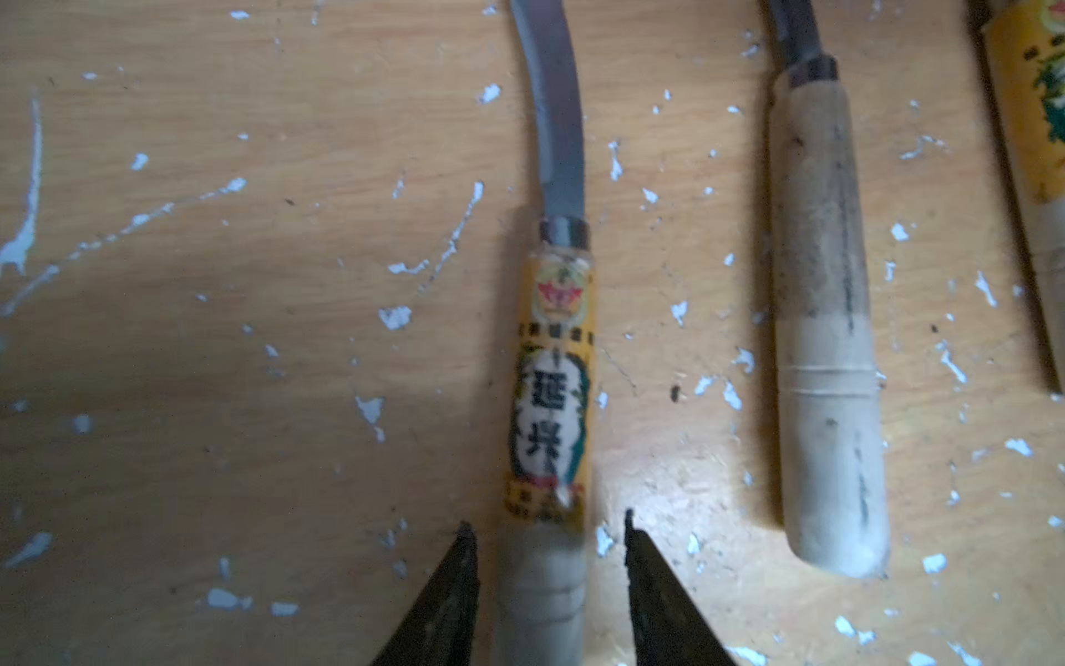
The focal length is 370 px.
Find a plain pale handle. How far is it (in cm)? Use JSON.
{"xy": [837, 528], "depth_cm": 9.6}
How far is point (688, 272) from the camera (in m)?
0.118
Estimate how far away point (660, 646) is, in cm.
6.8
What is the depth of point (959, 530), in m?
0.125
